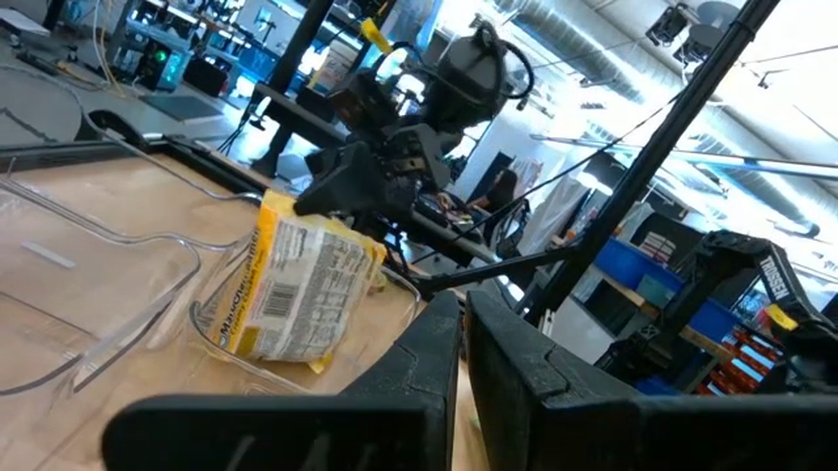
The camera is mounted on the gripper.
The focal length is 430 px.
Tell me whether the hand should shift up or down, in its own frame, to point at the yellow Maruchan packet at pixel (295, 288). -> down
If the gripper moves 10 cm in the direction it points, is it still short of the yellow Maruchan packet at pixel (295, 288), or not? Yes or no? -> yes
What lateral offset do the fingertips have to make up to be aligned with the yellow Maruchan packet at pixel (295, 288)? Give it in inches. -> left by 4.8 in
